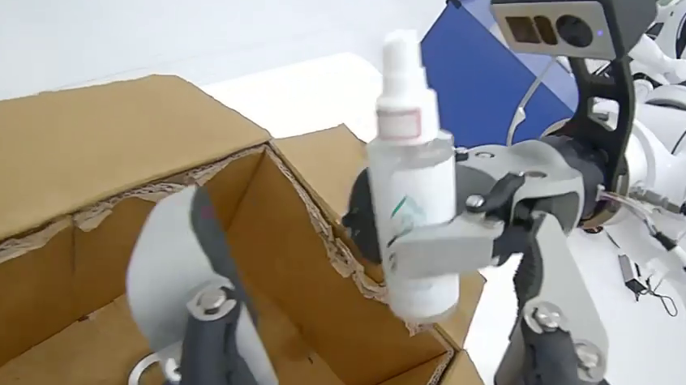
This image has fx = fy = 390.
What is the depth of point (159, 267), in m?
0.085
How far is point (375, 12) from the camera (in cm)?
276.9
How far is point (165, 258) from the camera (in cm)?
8.6
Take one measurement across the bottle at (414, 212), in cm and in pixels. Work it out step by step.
Real span ≈ 13.6 cm
Opposite edges: (402, 30), (422, 323)
Apparent span = √((422 − 402)² + (323 − 30)²) = 294 px
